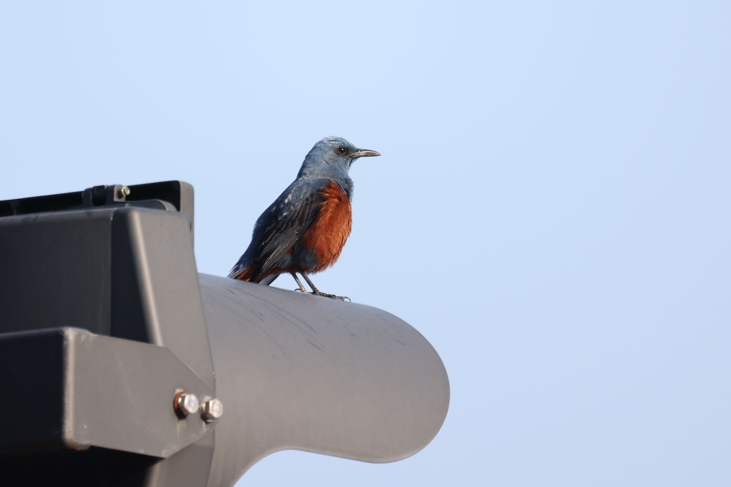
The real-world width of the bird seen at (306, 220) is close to 8 cm.
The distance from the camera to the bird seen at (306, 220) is 138 cm.
